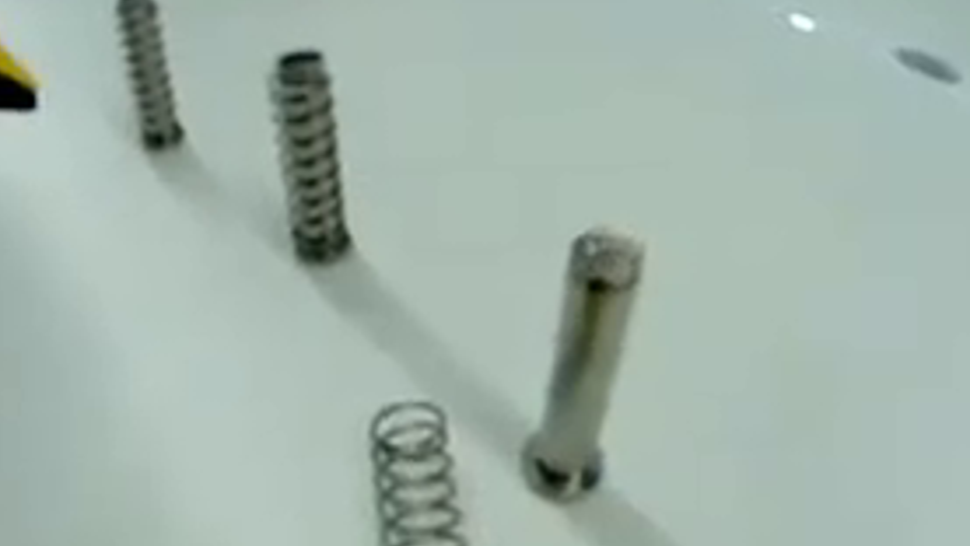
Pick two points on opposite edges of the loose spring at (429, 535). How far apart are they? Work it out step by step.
Real span ≈ 1.7 cm
Endpoints: (378, 542), (465, 531)
Span in pixels = √((465 - 378)² + (542 - 531)²) = 88 px
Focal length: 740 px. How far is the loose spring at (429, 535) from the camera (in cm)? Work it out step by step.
Depth = focal length · real span / span in pixels = 740 · 1.7 / 88 = 14.3 cm
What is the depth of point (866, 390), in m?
0.156
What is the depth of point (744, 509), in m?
0.135
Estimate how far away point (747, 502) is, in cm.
13.6
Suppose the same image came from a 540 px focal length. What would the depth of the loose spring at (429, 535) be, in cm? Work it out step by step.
Depth = focal length · real span / span in pixels = 540 · 1.7 / 88 = 10.4 cm
